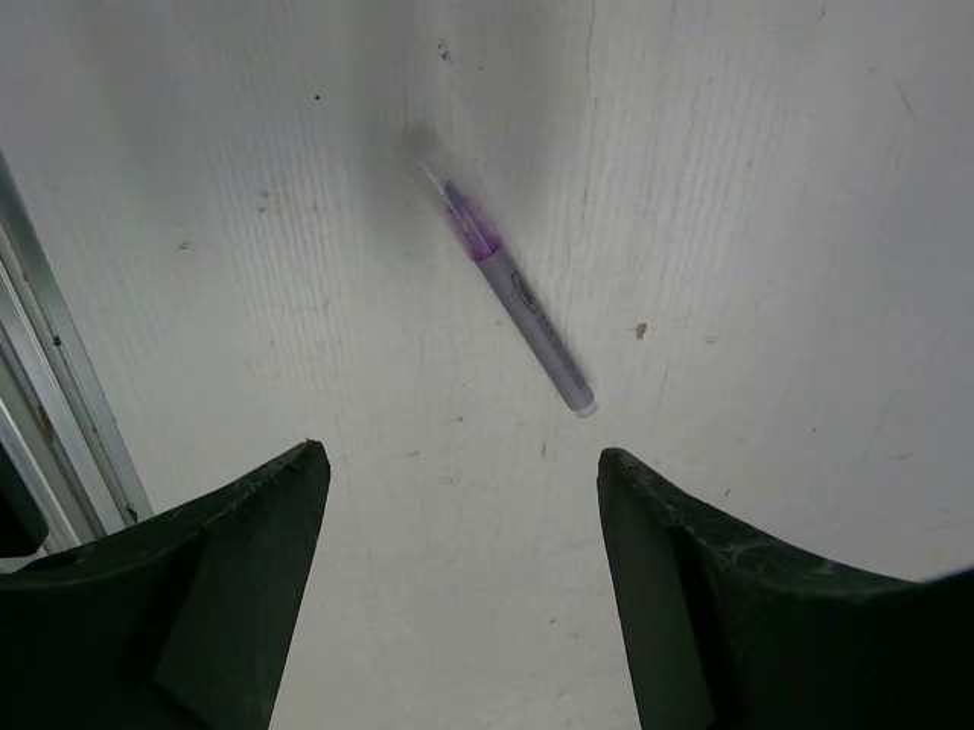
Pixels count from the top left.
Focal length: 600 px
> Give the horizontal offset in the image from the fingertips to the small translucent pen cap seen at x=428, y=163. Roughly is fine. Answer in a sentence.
The left/right gap between the gripper fingers and the small translucent pen cap seen at x=428, y=163 measures 1 centimeter to the left.
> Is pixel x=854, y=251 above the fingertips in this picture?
Yes.
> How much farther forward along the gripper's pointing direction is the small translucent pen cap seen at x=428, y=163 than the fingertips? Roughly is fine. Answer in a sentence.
Only counting the approach direction, the small translucent pen cap seen at x=428, y=163 is forward of the fingertip plane by 9 centimeters.
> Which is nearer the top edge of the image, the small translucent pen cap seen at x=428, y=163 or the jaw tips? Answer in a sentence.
The small translucent pen cap seen at x=428, y=163 is nearer the top of the image than the jaw tips.
